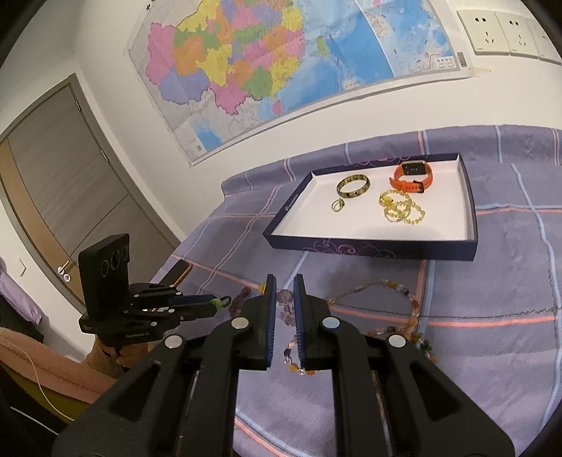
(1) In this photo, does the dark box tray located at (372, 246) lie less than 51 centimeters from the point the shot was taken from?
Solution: Yep.
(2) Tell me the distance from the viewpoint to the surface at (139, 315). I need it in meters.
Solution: I'd say 0.175 meters.
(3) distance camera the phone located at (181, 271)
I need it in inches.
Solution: Roughly 17.4 inches.
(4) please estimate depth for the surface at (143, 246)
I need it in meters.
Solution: It's 1.311 meters away.
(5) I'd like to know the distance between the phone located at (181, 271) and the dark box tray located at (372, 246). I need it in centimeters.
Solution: Just about 40.1 centimeters.
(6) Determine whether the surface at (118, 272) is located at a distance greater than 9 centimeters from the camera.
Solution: Yep.
